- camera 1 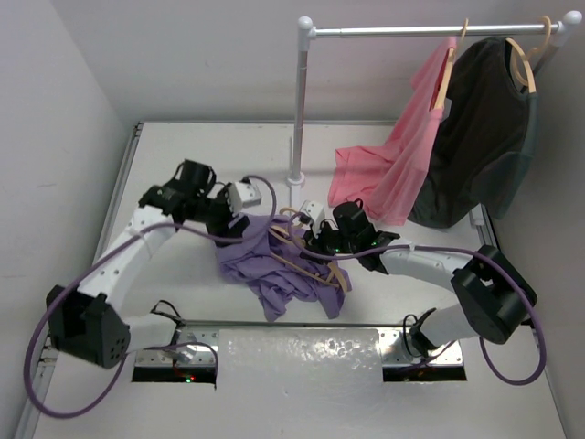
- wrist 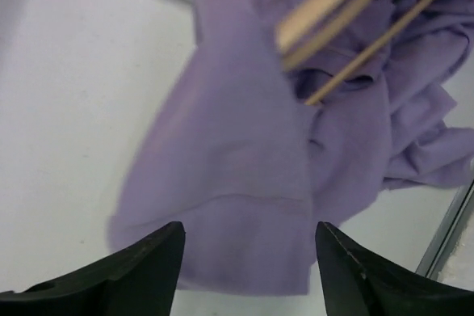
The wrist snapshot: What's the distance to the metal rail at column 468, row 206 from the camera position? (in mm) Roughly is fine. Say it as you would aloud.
Three hundred three millimetres.
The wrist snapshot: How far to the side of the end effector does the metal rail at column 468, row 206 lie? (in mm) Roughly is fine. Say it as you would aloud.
Right: two hundred eight millimetres.
